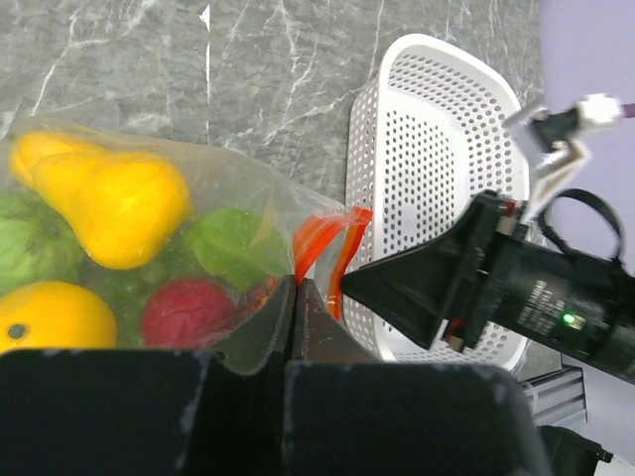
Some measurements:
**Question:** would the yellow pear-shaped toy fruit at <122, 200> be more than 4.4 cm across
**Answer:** Yes

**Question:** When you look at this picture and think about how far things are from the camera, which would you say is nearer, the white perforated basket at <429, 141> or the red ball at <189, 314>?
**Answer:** The red ball, I think.

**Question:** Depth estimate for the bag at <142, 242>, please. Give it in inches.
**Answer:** 9.5 in from the camera.

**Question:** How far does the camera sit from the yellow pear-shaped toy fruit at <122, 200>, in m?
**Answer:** 0.233 m, roughly.

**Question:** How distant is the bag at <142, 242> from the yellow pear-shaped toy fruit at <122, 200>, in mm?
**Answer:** I get 28 mm.

